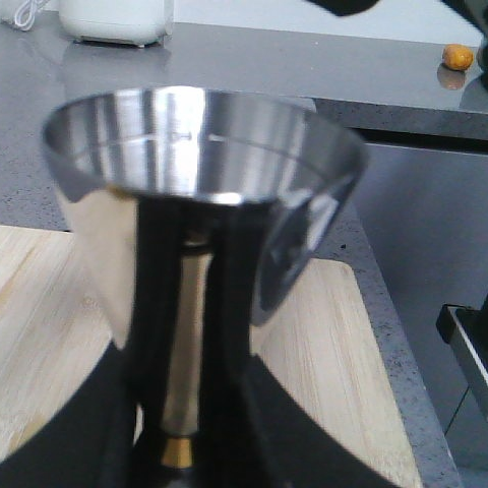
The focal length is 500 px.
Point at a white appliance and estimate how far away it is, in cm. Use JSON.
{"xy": [115, 20], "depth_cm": 91.2}
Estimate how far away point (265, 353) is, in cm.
25.7
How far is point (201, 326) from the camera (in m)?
0.074
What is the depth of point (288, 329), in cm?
27.3
